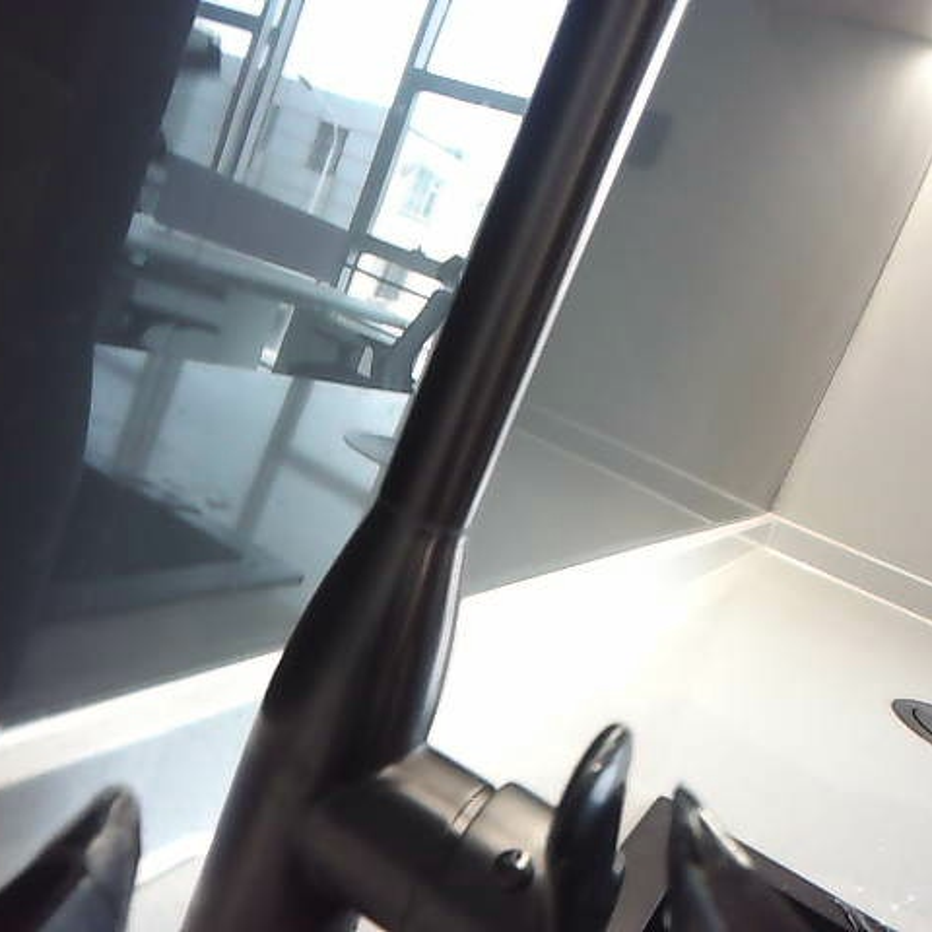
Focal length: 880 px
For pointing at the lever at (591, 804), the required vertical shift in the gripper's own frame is down.
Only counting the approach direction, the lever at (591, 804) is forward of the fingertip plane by 0.02 m.
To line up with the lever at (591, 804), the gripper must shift right.
